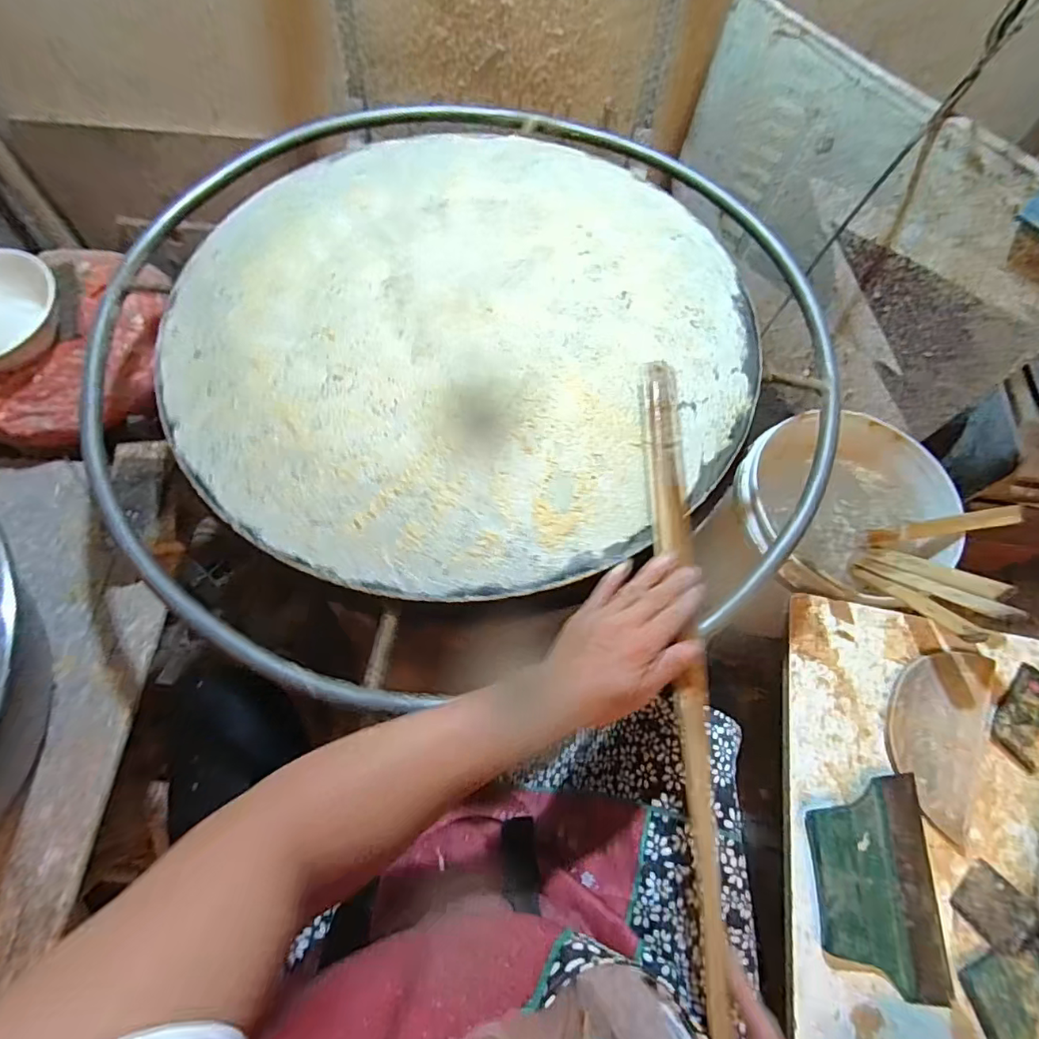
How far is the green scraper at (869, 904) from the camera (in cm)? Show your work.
Edge pixels: (873, 777), (915, 1004)
Physical size ≈ 22.8 cm
Size in the image = √((915 − 873)² + (1004 − 777)²) = 231 px
Focal length ≈ 530 px
Distance from the camera = focal length × physical size ÷ size in the image = 530 × 22.8 ÷ 231 = 52.3 cm
